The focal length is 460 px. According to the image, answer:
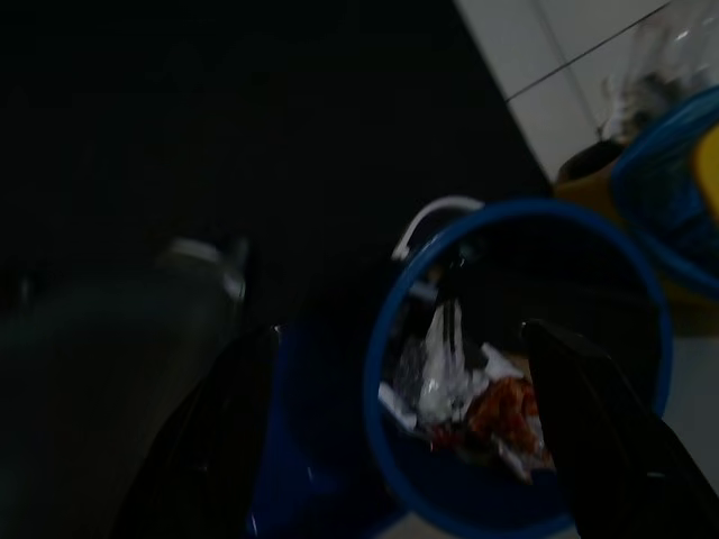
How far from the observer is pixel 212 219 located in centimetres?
53.4

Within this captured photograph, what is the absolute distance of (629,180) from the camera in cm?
44.6

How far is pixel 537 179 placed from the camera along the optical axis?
2.049ft

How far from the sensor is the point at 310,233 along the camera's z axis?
22.26 inches

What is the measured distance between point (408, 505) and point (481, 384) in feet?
0.393

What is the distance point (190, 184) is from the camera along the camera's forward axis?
0.530m

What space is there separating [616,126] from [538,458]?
48.5 cm

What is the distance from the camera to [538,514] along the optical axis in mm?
348

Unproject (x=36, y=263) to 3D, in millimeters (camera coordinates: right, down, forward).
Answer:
(-350, -1, 487)

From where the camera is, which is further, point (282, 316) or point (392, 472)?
point (282, 316)

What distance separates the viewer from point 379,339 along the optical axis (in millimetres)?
326

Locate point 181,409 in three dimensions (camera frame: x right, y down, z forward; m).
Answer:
(-0.030, 0.025, 0.076)

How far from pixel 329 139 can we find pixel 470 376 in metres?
0.340

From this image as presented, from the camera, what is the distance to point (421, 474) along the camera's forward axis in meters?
0.368

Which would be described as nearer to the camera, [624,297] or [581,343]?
[581,343]

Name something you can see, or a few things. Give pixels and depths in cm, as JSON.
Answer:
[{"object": "reddish packet", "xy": [494, 409], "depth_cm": 38.8}, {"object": "blue-rimmed bucket", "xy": [518, 370], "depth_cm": 39.7}]

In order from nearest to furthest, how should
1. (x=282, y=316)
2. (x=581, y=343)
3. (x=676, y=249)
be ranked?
(x=581, y=343), (x=676, y=249), (x=282, y=316)

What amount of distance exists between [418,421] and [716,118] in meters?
0.384
